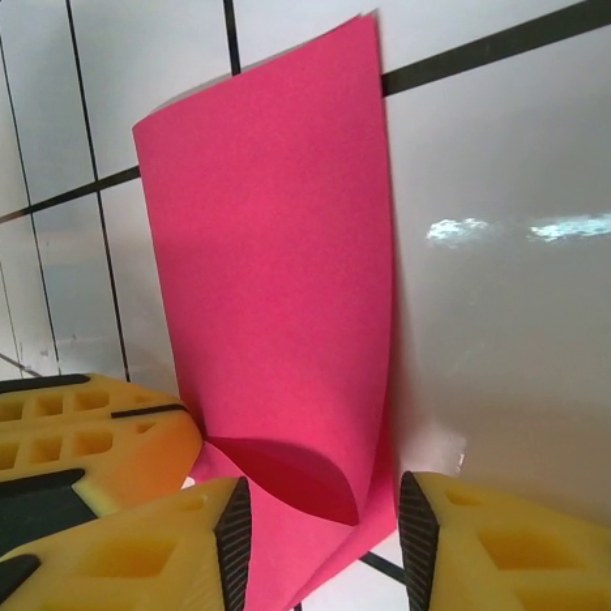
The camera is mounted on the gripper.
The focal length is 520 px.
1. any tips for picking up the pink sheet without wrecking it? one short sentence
Pinch it lightly by a raised edge and lift slowly so it doesn't crease or tear.
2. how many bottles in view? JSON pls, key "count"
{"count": 0}
3. Approach-axis distance from fingertips to the paper located at (276, 253), please.
48 millimeters or so.
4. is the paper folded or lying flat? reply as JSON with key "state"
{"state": "folded"}
5. I'm the arm. In my wrist camera, how far is the paper located at (276, 253) above or below where I'm pointing?
Nudge it 30 millimeters up.
